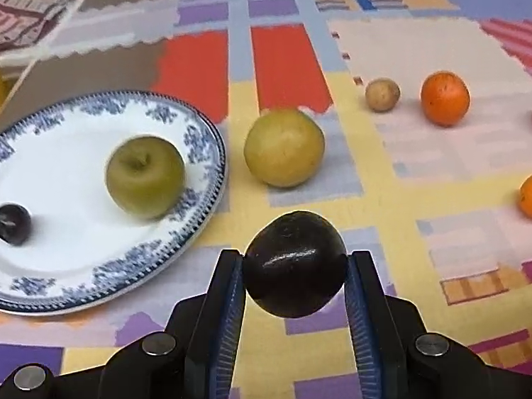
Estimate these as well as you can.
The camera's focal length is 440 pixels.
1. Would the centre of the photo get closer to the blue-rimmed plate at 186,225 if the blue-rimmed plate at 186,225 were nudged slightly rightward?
yes
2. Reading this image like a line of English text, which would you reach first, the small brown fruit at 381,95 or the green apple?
the green apple
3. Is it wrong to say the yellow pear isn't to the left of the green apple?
no
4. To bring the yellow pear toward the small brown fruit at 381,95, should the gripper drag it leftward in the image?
no
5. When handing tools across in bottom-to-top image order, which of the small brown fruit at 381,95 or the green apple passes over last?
the small brown fruit
